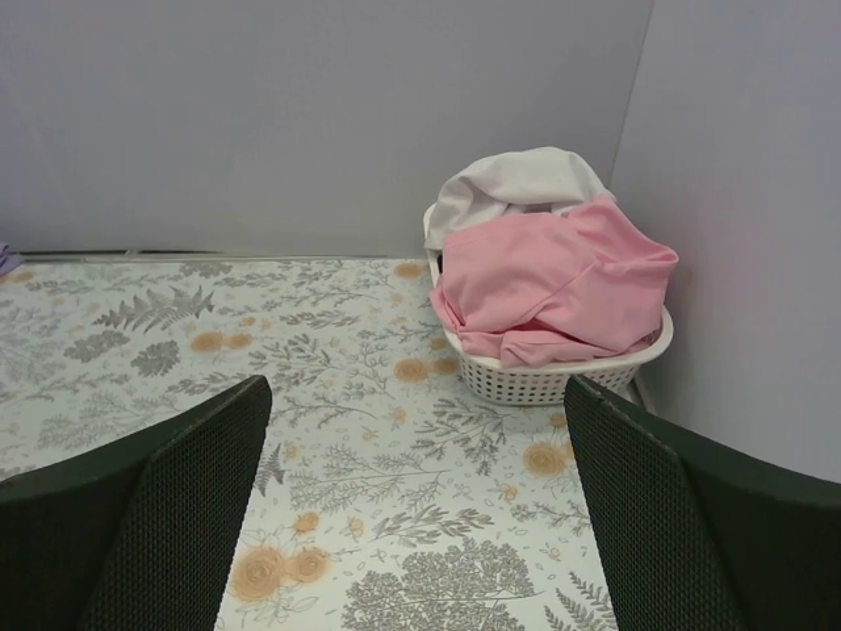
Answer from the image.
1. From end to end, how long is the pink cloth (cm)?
24.0
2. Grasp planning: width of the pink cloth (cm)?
14.3
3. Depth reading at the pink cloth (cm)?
47.9
